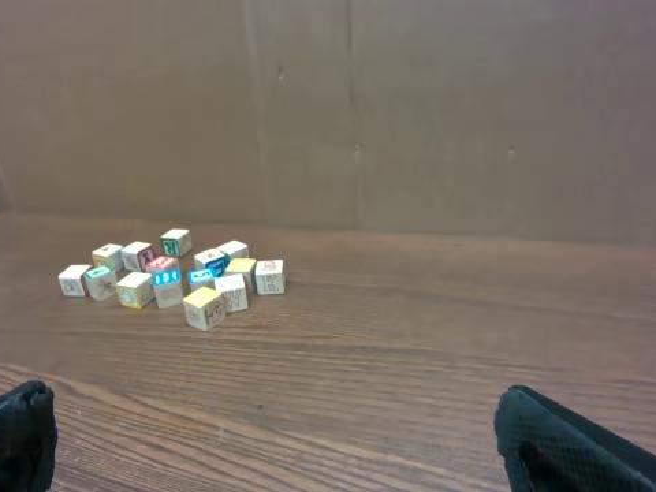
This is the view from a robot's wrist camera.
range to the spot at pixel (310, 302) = 487 mm
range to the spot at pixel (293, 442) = 317 mm
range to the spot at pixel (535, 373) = 371 mm
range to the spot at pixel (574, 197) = 560 mm
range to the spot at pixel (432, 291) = 492 mm
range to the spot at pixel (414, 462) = 299 mm
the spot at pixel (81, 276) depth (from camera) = 515 mm
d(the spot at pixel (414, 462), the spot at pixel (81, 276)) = 432 mm
